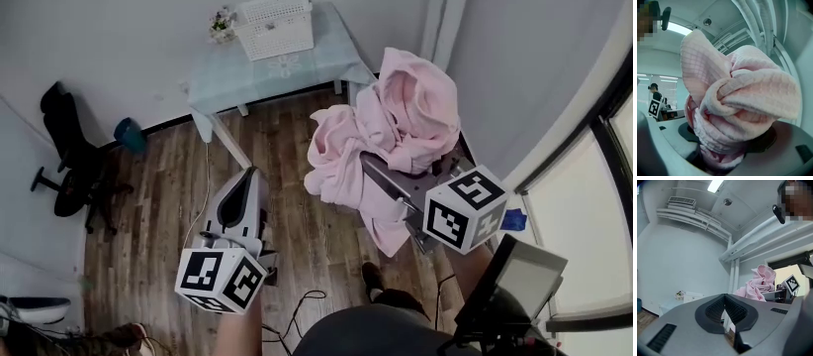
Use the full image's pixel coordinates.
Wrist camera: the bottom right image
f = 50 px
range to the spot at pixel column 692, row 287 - 873 mm.
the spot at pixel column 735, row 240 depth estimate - 1325 mm.
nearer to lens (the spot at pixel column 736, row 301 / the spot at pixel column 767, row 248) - The spot at pixel column 736, row 301.
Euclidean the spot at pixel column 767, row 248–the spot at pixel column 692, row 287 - 1650 mm.
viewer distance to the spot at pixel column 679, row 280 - 756 mm.
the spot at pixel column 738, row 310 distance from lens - 62 mm.
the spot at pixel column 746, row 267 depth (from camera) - 1139 mm.
